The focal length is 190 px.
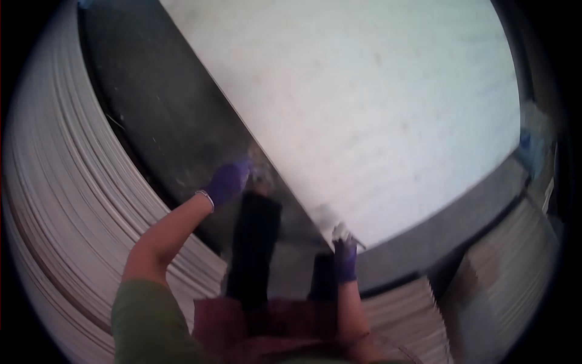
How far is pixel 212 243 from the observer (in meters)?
1.050

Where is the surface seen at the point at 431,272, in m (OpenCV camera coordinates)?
(1.269, 0.828, 1.078)

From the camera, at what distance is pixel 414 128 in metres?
0.424

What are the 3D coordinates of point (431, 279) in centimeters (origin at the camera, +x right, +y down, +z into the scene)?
(128.7, 89.9, 106.2)

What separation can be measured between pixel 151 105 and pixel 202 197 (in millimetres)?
665

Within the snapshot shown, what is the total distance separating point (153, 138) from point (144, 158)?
0.135m

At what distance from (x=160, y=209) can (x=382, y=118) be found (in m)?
0.959

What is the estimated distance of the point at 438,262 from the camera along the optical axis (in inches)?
41.88

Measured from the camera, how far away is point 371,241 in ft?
2.074

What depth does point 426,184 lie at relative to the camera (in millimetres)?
510

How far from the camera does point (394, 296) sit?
1077mm

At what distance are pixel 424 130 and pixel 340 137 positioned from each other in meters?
0.273

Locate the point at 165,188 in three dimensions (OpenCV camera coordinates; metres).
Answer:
(-0.682, 0.067, 0.899)

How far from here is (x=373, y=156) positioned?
18.70 inches

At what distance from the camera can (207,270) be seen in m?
0.845

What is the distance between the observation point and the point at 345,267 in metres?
0.450
